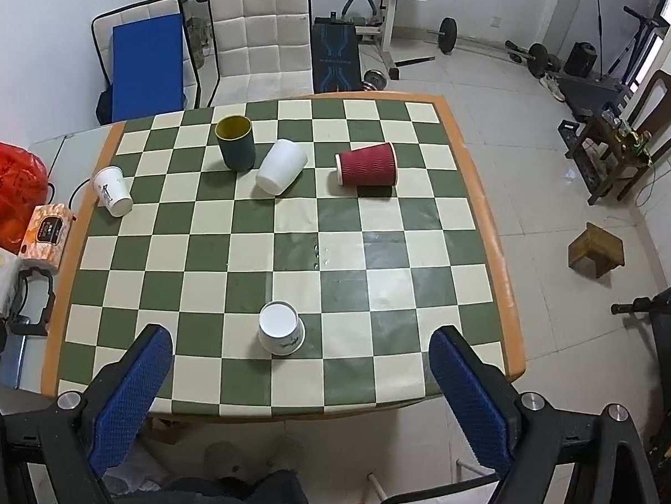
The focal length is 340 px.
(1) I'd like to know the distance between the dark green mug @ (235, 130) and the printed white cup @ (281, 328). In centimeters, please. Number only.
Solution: 41.0
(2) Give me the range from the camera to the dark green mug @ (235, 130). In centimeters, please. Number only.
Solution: 66.8
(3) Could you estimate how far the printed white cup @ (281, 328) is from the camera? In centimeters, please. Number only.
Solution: 45.9
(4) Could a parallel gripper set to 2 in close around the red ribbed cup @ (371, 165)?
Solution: no
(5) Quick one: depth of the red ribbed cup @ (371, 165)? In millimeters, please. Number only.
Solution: 626
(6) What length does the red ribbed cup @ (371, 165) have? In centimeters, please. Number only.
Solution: 11.2
